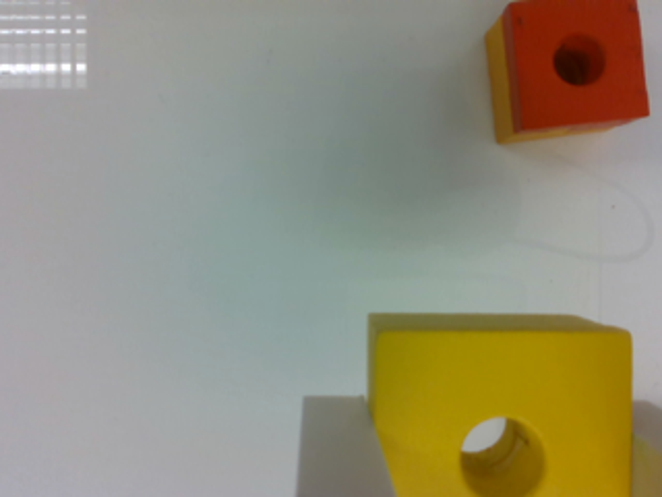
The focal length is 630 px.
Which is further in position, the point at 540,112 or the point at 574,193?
the point at 574,193

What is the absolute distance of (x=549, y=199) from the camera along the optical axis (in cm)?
22.8

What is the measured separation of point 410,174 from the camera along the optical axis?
0.227 meters

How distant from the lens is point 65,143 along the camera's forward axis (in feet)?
0.741

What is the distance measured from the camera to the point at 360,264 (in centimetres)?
22.8

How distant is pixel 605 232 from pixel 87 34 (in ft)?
0.644

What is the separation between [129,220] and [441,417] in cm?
15.0

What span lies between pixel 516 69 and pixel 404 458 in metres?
0.133

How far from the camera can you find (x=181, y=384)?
0.229m

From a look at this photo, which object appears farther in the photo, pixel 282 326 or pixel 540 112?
pixel 282 326

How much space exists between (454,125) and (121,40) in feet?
0.398

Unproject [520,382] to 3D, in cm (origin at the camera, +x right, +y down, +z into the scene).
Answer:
(3.4, 2.5, 11.7)

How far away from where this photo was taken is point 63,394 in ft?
0.750

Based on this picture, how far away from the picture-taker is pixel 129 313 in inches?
8.97

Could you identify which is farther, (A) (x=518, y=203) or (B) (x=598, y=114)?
(A) (x=518, y=203)

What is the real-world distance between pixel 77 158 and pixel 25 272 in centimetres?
4.4

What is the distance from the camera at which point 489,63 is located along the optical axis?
22.4 cm

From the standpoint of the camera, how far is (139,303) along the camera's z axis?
0.228 m

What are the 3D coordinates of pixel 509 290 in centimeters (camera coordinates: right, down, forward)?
(6.4, 1.6, 22.9)

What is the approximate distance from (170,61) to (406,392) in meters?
0.160

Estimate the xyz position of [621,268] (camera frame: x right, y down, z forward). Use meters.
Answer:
(0.103, 0.008, 0.229)
